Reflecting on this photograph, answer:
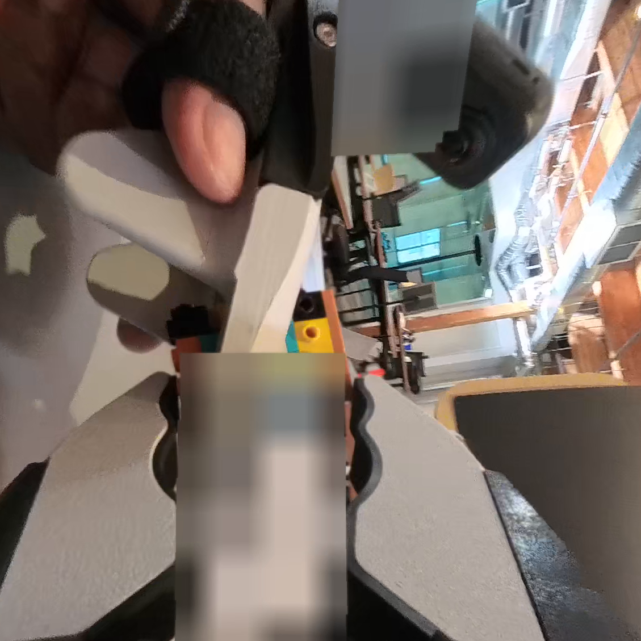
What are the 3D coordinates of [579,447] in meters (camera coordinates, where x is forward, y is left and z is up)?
(0.545, -0.294, -0.154)

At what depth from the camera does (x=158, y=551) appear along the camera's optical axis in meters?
0.066

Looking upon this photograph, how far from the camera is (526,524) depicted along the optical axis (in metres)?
0.080

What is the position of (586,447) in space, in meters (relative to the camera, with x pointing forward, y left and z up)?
(0.546, -0.302, -0.154)

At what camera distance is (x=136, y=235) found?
105 mm

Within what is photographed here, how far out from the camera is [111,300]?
0.154 metres

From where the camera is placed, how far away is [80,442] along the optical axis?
0.089 m

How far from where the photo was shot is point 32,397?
0.147 m

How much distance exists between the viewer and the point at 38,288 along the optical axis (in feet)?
0.538

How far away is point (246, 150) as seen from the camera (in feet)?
0.377

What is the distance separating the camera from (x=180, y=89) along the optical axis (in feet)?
0.339

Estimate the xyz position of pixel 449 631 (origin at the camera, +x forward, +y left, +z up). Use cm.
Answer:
(5.9, -1.8, -4.3)

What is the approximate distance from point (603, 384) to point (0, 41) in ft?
2.087
